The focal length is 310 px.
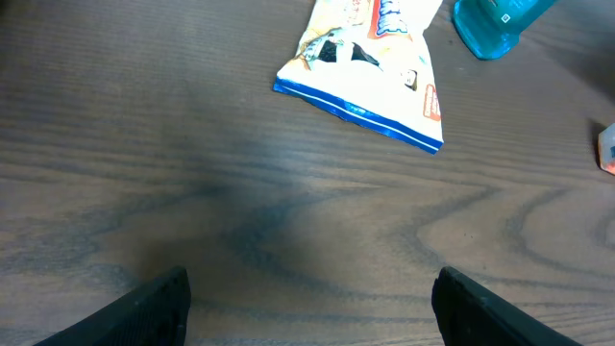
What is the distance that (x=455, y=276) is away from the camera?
8.4cm

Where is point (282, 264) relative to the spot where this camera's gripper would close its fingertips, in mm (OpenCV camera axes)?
(-16, 21, 92)

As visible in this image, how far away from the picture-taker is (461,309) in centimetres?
7.8

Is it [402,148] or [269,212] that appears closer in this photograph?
[269,212]

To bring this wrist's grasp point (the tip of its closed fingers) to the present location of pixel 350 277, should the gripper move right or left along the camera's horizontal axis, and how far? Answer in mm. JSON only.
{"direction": "right", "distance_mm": 26}

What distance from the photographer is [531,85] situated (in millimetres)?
331

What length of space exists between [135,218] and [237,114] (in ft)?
0.303

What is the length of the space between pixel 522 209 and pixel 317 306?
0.194 metres

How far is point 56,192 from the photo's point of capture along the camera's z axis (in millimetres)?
167

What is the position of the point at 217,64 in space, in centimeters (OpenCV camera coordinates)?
(-6.7, -8.0, 22.8)

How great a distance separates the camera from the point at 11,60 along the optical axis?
0.615ft

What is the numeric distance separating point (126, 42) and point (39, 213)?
4.89 inches

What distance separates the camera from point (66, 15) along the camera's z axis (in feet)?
0.687

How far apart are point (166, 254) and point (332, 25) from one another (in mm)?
199

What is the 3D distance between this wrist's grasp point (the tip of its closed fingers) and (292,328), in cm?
9.6

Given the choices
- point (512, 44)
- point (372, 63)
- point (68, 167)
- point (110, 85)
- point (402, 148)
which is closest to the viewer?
point (68, 167)

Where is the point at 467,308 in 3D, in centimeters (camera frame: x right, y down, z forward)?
(3.9, 3.3, 7.6)

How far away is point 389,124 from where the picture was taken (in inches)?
9.29

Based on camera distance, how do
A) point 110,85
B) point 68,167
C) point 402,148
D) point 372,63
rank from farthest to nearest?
point 402,148
point 372,63
point 110,85
point 68,167

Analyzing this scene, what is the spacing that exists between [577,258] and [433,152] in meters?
0.148

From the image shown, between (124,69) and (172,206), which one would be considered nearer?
(172,206)

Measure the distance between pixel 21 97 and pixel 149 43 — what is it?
0.082 meters

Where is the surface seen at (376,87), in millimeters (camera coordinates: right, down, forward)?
(48, -62, 226)

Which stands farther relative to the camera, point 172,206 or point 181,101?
point 181,101

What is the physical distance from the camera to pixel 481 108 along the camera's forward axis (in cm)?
29.3

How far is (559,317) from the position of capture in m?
0.227

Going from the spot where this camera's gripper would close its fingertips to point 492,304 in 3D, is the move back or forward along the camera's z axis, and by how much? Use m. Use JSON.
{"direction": "back", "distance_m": 0.027}
